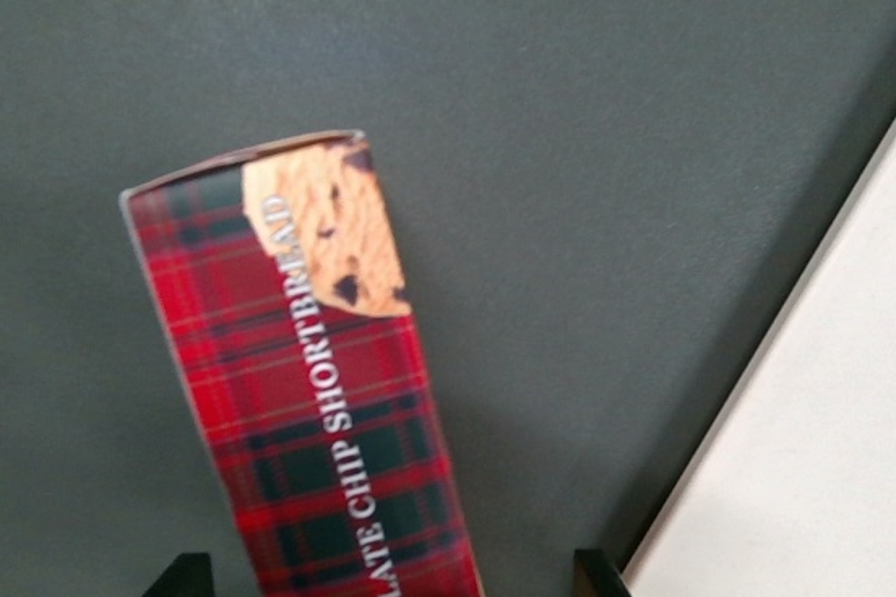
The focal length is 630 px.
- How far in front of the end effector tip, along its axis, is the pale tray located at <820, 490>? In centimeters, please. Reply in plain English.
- To be level with the pale tray located at <820, 490>, the gripper must still advance 4.4 cm.
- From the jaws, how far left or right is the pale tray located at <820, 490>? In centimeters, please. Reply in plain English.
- The lateral move that lines the hand up with the pale tray located at <820, 490> is 14.0 cm right.
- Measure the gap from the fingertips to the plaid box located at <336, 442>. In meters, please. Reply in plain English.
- The gap between the jaw tips and the plaid box located at <336, 442> is about 0.071 m.
